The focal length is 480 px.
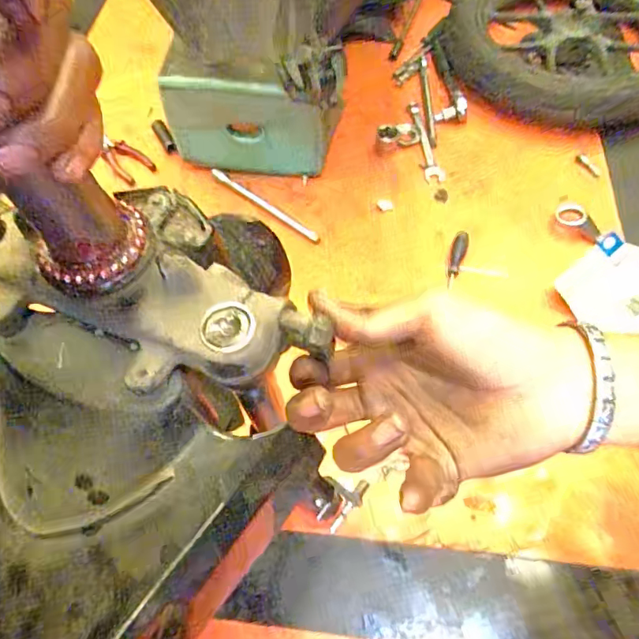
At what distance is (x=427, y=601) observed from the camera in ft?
1.840

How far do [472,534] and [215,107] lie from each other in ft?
2.439

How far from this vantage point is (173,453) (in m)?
0.238

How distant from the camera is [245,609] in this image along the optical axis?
555mm

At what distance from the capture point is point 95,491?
234mm

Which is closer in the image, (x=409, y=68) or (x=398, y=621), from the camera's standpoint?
(x=398, y=621)

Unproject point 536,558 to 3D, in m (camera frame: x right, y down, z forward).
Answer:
(0.263, 0.291, 0.580)

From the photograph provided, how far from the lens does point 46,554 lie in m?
0.234

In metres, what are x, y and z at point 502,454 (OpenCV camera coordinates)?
(0.083, 0.061, 0.217)

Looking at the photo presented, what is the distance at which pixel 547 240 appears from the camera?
2.614ft

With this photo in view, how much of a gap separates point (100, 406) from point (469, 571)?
1.702 ft

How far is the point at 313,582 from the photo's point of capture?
0.570 m

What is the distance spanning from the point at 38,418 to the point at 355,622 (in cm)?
47.6

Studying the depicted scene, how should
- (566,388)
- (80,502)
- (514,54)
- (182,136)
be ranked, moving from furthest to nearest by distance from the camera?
(514,54), (182,136), (80,502), (566,388)

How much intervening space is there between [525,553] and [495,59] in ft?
3.082

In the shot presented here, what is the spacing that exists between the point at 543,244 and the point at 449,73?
1.469 ft

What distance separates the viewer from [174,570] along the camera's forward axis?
0.234 meters

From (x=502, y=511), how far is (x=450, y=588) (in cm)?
11.3

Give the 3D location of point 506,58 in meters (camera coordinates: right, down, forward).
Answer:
(0.395, -0.549, 1.006)

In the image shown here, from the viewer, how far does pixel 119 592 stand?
0.227 m

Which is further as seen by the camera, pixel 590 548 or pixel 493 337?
pixel 590 548

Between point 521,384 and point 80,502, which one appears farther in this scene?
point 80,502

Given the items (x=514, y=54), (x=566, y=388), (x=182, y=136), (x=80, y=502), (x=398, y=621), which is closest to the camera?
(x=566, y=388)
